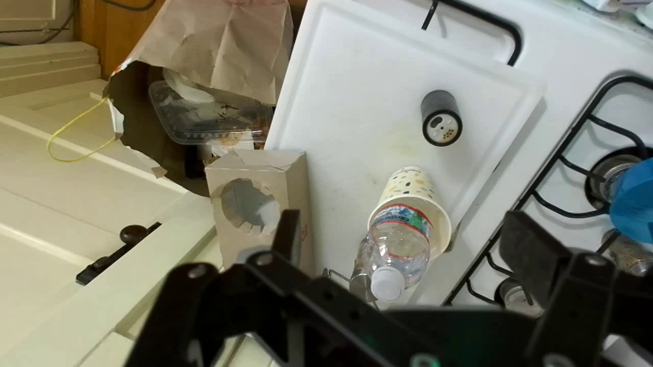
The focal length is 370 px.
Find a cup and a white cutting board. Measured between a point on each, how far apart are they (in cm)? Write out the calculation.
Cup: at (409, 190), depth ~ 40.0 cm
White cutting board: at (368, 65), depth ~ 44.5 cm
Offset across the image ~ 15.3 cm
Depth offset = 44.5 - 40.0 = 4.5 cm
Straight-line distance = sqrt(offset across the image**2 + depth offset**2) = sqrt(15.3**2 + 4.5**2) = 15.9 cm
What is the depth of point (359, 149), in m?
0.49
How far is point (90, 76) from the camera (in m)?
1.56
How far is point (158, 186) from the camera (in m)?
1.07
